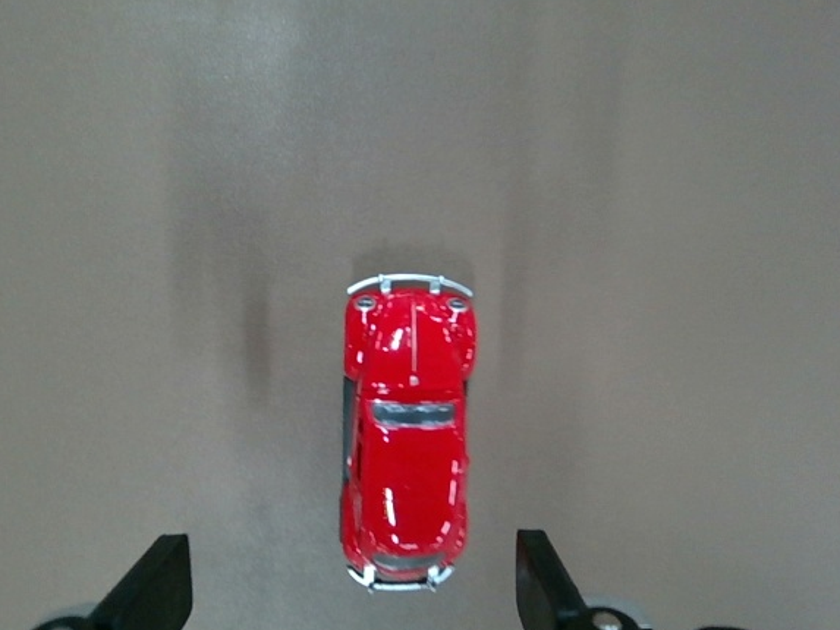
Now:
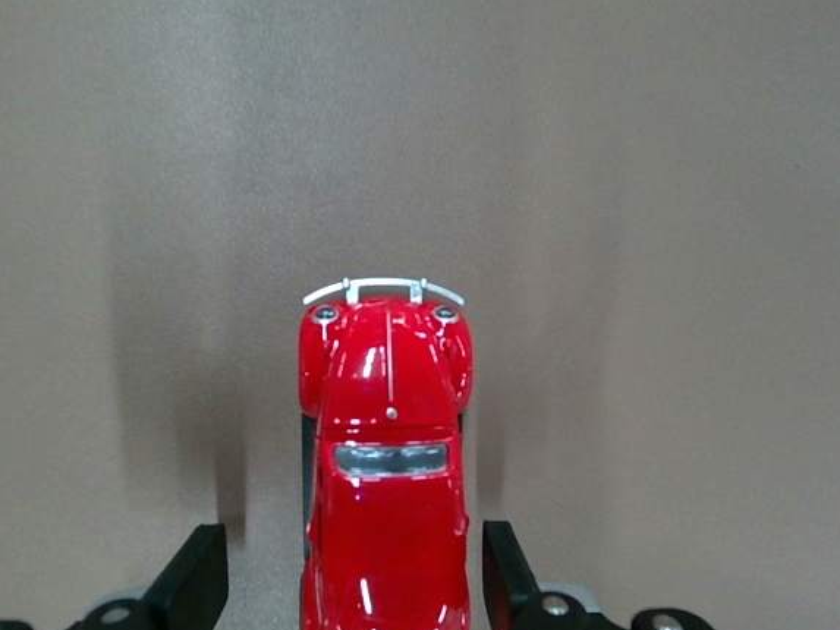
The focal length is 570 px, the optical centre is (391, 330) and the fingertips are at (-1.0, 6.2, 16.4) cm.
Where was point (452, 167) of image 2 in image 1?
[467, 182]
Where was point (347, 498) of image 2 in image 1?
[379, 441]
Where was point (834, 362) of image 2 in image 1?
[773, 343]
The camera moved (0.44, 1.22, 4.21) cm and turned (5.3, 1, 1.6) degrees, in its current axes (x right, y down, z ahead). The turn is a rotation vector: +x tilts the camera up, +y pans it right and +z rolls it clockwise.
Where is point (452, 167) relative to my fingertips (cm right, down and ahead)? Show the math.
In image 1: (467, 182)
Lens distortion: small
Corrected for the turn = (467, 182) rotated by (-5.3, -1, -1.6) degrees = (452, 235)
Disparity in y = 235 - 167 = 68 px
Pixels from centre = 235 - 330 = -95 px
Depth = (focal length · move down - pixels from centre · move ahead) / disparity = (570 · 1.22 - (-95) · 4.21) / 68 = (695.4 - (-399.95)) / 68 = 1095.35 / 68 = 16.1 cm
Right of the camera = (x - centre x) · depth / focal length = (452 - 391) · 16.1 / 570 = 1.7 cm
Down from the camera = (y - centre y) · depth / focal length = (167 - 330) · 16.1 / 570 = -4.6 cm
From the fingertips = (right, down, depth) - fingertips = (1.7, -4.6, 16.1) - (-1.0, 6.2, 16.4) = (2.7, -10.8, -0.3) cm
Between the fingers? no
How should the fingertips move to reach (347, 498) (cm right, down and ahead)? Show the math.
In image 1: (379, 441)
Lens distortion: small
Corrected for the turn = (379, 441) rotated by (-5.3, -1, -1.6) degrees = (373, 497)
Disparity in x = 373 - 347 = 26 px
Pixels from centre = 373 - 391 = -18 px
Depth = (focal length · move right - pixels from centre · move ahead) / disparity = (570 · 0.44 - (-18) · 4.21) / 26 = (250.8 - (-75.78)) / 26 = 326.58 / 26 = 12.6 cm
Right of the camera = (x - centre x) · depth / focal length = (347 - 391) · 12.6 / 570 = -1.0 cm
Down from the camera = (y - centre y) · depth / focal length = (498 - 330) · 12.6 / 570 = 3.7 cm
From the fingertips = (right, down, depth) - fingertips = (-1.0, 3.7, 12.6) - (-1.0, 6.2, 16.4) = (0.0, -2.5, -3.8) cm
Between the fingers? no
